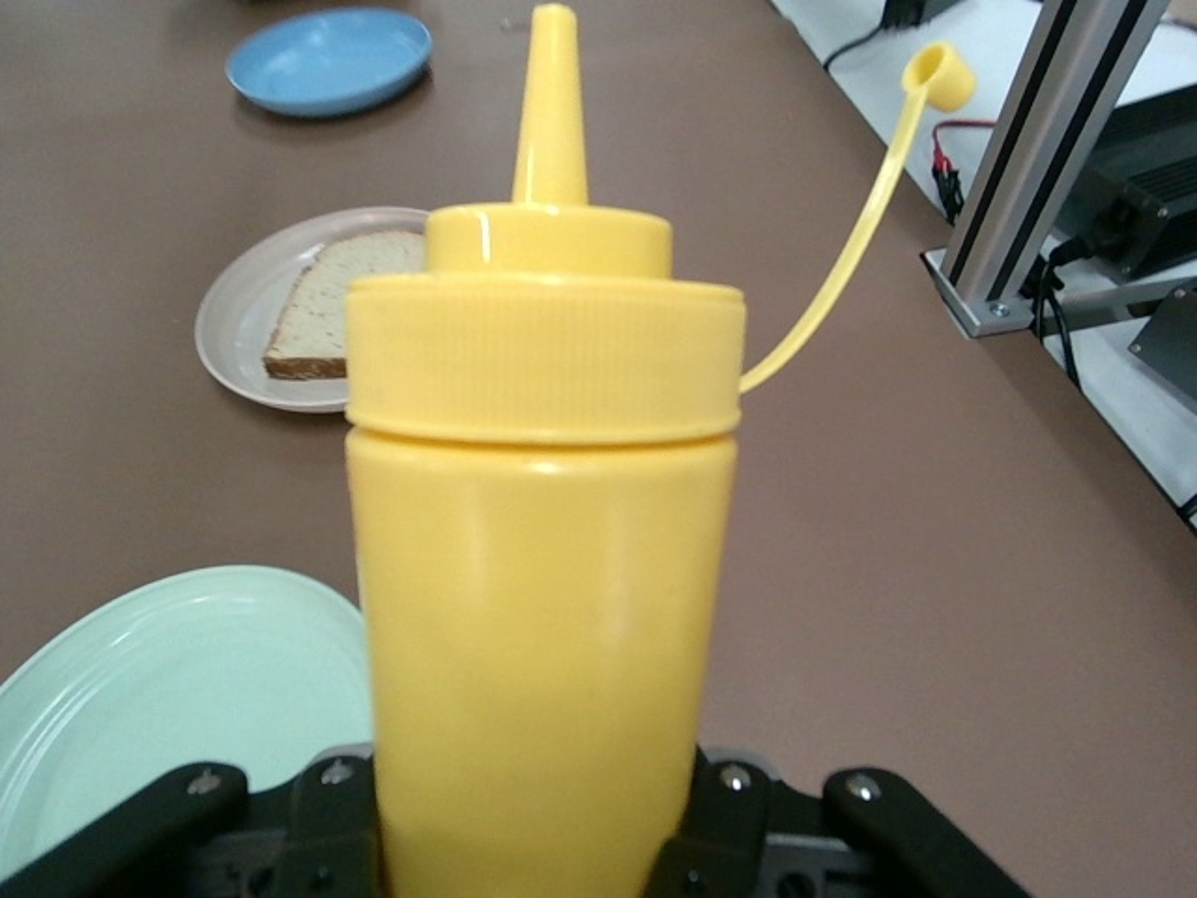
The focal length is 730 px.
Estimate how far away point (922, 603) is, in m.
0.356
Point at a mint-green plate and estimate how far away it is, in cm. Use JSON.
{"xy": [234, 665], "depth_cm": 34.2}
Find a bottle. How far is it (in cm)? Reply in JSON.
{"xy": [547, 384], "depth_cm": 7.9}
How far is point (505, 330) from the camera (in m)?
0.077
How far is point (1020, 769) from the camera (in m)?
0.307
